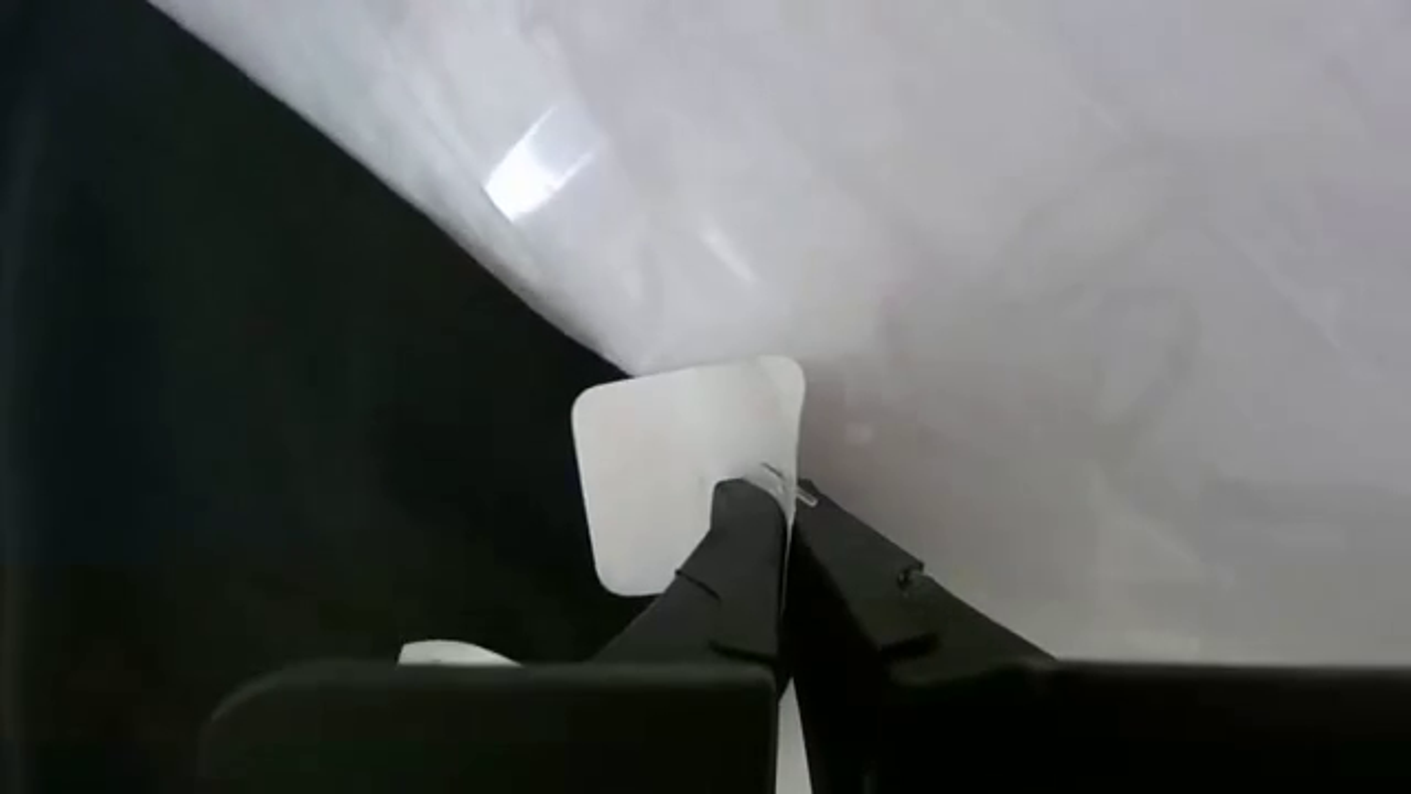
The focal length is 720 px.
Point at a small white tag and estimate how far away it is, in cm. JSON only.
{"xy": [677, 431], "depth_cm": 12.7}
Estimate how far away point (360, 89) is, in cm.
14.4
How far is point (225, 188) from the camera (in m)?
0.149
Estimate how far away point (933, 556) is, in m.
0.117
